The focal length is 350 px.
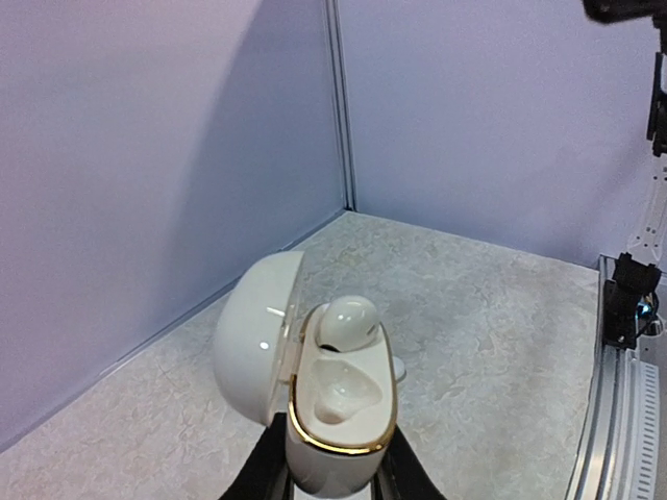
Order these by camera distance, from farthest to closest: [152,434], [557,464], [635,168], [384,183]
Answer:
[384,183], [635,168], [152,434], [557,464]

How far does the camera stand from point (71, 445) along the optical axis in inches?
15.65

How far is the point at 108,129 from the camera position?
49.1 cm

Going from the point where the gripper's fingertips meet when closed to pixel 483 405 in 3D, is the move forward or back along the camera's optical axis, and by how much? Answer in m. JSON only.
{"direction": "forward", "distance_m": 0.339}

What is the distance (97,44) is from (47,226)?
0.305 metres

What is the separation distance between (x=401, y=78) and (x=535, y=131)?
1.156 ft

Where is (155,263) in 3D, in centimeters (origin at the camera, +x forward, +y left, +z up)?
(62.3, 33.4, -3.4)

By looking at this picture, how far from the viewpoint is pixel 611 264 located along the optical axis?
0.657m

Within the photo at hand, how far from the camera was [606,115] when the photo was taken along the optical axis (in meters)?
0.549

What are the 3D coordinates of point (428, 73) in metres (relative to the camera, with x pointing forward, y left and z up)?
(0.766, -0.237, 0.413)

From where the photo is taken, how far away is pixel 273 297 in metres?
0.079

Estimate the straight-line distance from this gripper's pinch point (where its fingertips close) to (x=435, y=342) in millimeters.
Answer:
506

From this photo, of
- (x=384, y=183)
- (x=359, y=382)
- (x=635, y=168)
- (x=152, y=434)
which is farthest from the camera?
(x=384, y=183)

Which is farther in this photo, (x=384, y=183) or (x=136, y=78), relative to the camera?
(x=384, y=183)

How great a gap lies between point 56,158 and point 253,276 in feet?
1.818

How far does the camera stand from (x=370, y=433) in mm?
62

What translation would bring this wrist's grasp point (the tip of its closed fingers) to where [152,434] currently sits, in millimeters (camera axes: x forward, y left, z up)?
(339, 265, -230)

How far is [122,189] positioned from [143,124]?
4.68 inches

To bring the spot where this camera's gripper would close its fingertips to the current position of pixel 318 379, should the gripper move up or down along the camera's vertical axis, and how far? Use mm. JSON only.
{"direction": "up", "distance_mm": 24}

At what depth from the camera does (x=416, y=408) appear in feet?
1.469

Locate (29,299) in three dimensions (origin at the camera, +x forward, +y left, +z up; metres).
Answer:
(0.429, 0.488, -0.088)

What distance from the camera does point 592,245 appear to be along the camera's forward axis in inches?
26.97

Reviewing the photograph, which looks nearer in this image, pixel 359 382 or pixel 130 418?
pixel 359 382

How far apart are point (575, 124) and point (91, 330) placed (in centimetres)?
104.3

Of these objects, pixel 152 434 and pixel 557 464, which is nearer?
pixel 557 464

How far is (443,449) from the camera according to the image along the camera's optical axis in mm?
386

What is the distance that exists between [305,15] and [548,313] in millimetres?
872
